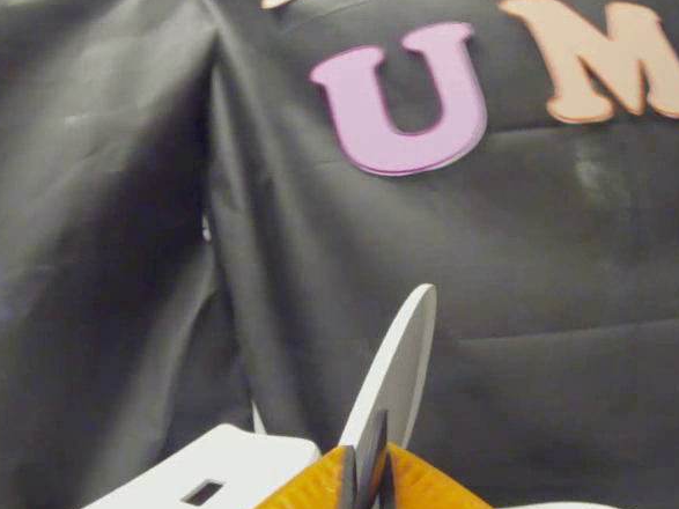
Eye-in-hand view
**Question:** If you measured straight from the tank at (186, 504) to the surface at (604, 293) with a ruler, what would you get?
A) 662mm
B) 976mm
**Answer:** A)

**Question:** What distance is the tank at (186, 504) from the camera at?
A) 305mm
B) 946mm
C) 537mm
**Answer:** A)

**Question:** Would the surface at (421, 112) be farther from the viewpoint than the surface at (216, 501)?
A) Yes
B) No
**Answer:** A)

**Question:** What's the distance from my viewpoint to the surface at (538, 111)?
A) 494mm
B) 270mm
**Answer:** A)

**Question:** The surface at (633, 326) is how far from the camera?
A) 1354mm
B) 767mm
C) 2391mm
D) 435mm
**Answer:** D)

